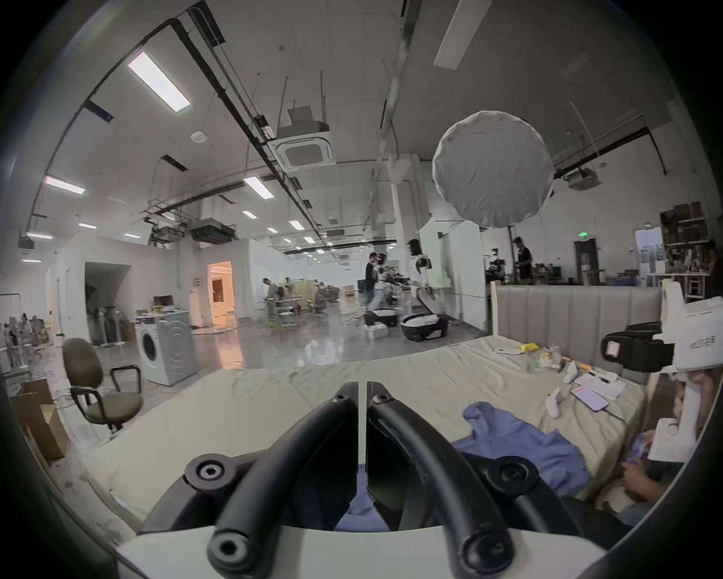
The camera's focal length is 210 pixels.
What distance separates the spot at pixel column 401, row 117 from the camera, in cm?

About 425.1 centimetres.

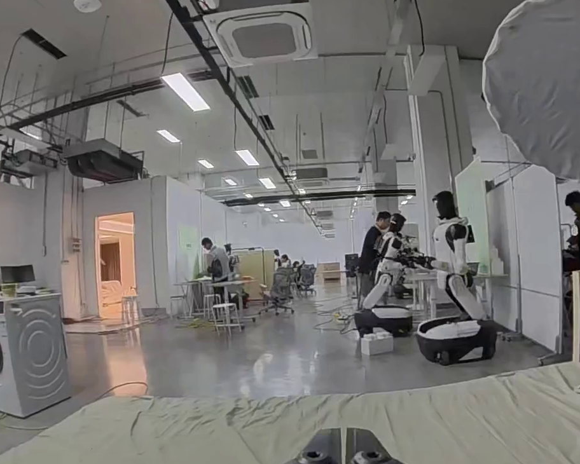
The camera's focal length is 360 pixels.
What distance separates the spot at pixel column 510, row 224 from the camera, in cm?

About 349.3 centimetres.

